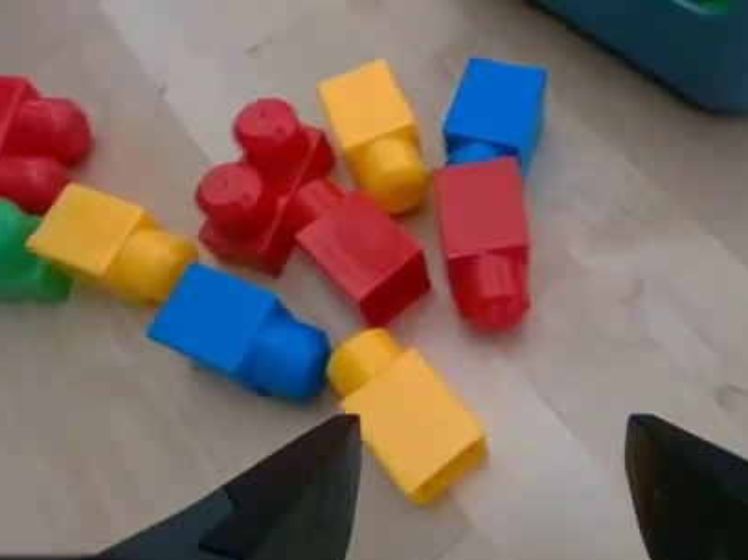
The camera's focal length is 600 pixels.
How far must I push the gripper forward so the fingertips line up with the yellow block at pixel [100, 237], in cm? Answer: Approximately 12.8 cm
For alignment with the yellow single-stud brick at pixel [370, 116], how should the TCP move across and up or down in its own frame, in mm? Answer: 37 mm to the left / 54 mm up
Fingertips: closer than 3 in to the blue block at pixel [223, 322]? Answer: No
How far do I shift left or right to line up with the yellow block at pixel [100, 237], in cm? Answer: 14.0 cm to the left
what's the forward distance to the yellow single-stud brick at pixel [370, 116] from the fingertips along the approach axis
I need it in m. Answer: Approximately 0.152 m
